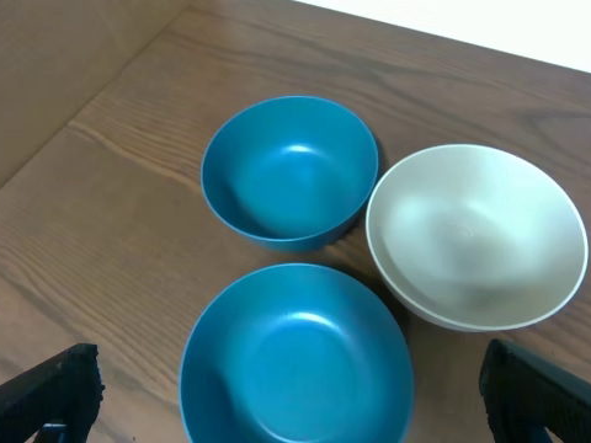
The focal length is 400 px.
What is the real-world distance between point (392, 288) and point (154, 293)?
23.3 centimetres

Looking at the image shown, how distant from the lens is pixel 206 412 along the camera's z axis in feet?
0.998

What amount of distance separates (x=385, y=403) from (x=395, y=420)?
0.076 feet

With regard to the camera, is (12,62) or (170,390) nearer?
(170,390)

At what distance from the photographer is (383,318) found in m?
0.306

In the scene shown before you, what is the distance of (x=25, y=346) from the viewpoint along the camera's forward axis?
38.3cm

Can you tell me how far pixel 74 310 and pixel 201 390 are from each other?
178 millimetres

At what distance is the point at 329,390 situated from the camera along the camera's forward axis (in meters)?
0.334

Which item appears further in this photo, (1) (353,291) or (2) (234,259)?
(2) (234,259)

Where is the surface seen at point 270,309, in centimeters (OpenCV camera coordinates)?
(-2.3, 7.8, 35.4)

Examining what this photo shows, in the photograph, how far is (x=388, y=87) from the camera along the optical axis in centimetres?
49.8

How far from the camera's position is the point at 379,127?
469 millimetres

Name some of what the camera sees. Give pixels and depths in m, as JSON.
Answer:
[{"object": "cream bowl", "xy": [477, 234], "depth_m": 0.390}]

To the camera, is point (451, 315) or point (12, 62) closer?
point (451, 315)

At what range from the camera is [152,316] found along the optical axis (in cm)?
38.4

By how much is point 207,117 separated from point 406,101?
0.810ft

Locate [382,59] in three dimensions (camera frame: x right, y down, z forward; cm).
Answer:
(11.2, -21.1, 52.3)

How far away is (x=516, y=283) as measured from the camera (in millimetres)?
358
